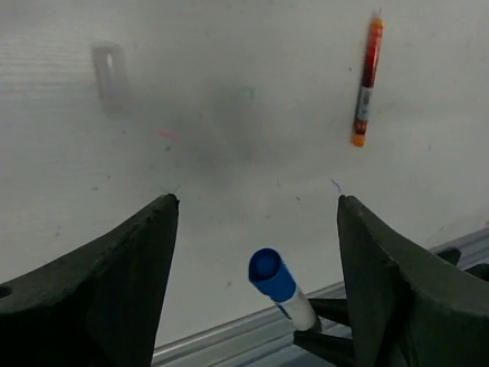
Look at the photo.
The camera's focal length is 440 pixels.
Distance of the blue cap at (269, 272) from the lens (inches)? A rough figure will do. 7
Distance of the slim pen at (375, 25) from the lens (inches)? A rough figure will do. 14
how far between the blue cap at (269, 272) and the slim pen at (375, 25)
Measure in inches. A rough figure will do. 9
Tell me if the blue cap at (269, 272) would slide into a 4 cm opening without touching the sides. Yes
